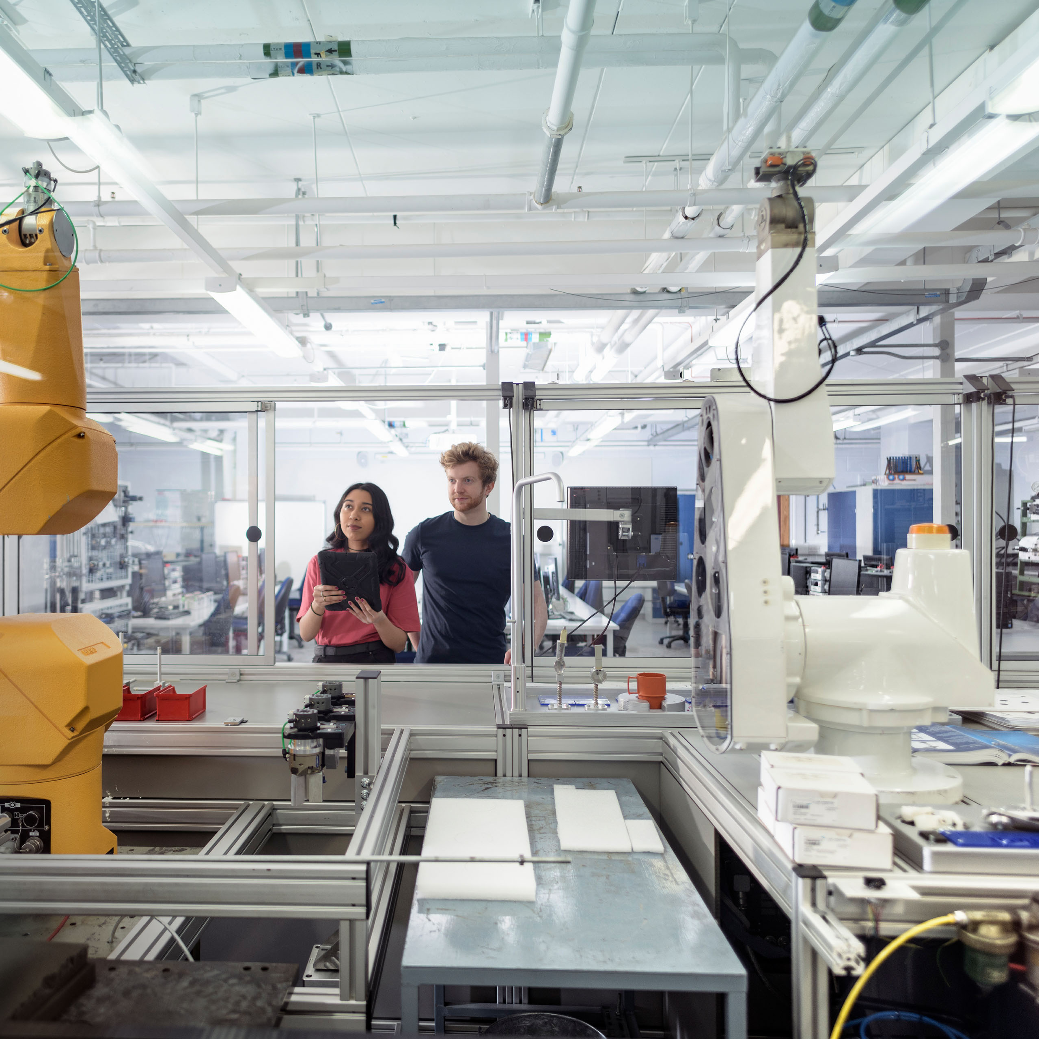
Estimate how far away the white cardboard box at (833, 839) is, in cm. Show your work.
Endpoints: (761, 821), (892, 844)
True size ≈ 19.4 cm
Size in pixels = sqrt((892 - 761)^2 + (844 - 821)^2) = 133 px
Focal length ≈ 690 px
Distance from the camera = focal length * true size / size in pixels = 690 * 19.4 / 133 = 100.6 cm
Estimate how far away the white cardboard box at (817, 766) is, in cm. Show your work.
Endpoints: (761, 760), (859, 767)
True size ≈ 16.0 cm
Size in pixels = sqrt((859 - 761)^2 + (767 - 760)^2) = 98 px
Distance from the camera = focal length * true size / size in pixels = 690 * 16.0 / 98 = 112.7 cm
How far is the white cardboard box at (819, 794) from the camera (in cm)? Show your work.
Endpoints: (764, 794), (877, 801)
True size ≈ 16.6 cm
Size in pixels = sqrt((877 - 764)^2 + (801 - 794)^2) = 113 px
Distance from the camera = focal length * true size / size in pixels = 690 * 16.6 / 113 = 101.4 cm
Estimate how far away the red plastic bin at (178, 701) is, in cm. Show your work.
Endpoints: (155, 703), (206, 703)
True size ≈ 14.1 cm
Size in pixels = 206 - 155 = 51 px
Distance from the camera = focal length * true size / size in pixels = 690 * 14.1 / 51 = 190.8 cm
